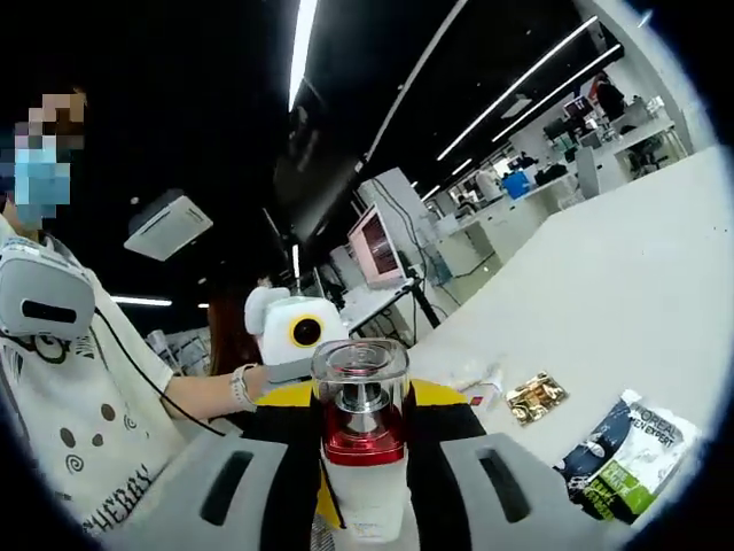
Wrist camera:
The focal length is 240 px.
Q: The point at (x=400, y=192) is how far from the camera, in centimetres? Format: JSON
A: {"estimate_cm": 468.5}
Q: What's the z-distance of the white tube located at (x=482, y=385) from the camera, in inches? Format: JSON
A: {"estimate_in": 10.0}
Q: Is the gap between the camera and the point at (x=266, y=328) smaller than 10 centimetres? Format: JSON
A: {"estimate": false}
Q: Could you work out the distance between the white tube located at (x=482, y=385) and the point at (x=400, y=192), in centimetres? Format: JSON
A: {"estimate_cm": 483.5}
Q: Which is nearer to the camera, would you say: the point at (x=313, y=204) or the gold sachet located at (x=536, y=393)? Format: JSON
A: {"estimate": "gold sachet located at (x=536, y=393)"}
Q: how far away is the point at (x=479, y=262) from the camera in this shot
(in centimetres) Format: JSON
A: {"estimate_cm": 356.3}
